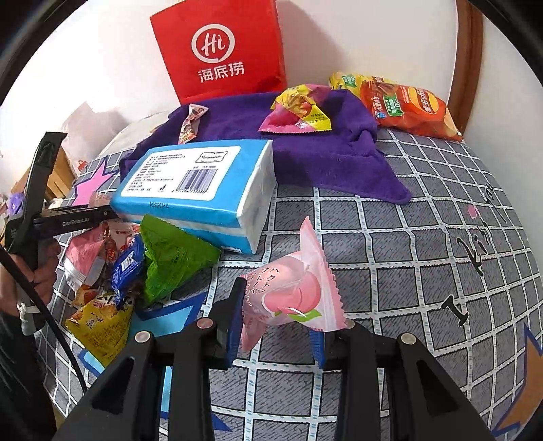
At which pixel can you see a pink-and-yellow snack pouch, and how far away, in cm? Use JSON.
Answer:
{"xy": [299, 112], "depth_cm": 25.3}

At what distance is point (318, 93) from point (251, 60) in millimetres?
153

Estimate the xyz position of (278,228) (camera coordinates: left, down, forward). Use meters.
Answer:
(-0.002, -0.003, 0.189)

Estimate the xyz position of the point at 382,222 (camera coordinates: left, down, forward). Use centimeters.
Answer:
(-10.0, -0.8, 17.7)

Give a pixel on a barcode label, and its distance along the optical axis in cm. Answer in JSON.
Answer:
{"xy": [200, 183], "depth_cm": 14.7}

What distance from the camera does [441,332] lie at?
4.27 inches

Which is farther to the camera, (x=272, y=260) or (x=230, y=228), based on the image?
(x=272, y=260)

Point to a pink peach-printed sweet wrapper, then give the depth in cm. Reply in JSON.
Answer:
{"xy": [292, 288], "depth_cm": 8.9}

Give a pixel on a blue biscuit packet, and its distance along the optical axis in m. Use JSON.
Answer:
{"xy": [129, 268], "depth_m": 0.129}

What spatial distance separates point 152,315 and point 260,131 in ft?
0.884

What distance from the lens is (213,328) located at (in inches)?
2.83

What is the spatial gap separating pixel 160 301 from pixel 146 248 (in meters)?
0.054

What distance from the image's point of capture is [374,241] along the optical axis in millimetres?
167

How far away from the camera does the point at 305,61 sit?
0.361 m

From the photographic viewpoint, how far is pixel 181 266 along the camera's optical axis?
0.141m

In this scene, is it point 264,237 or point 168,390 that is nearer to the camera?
point 168,390

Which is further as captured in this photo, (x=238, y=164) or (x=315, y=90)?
(x=315, y=90)

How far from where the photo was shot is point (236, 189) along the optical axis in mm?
140

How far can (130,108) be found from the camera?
44.7 cm

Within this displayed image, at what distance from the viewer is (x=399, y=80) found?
353 mm

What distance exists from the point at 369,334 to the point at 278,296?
4.3 centimetres

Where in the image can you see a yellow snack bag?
(101, 326)

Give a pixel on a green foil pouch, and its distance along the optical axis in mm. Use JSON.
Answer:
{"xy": [173, 258], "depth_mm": 136}
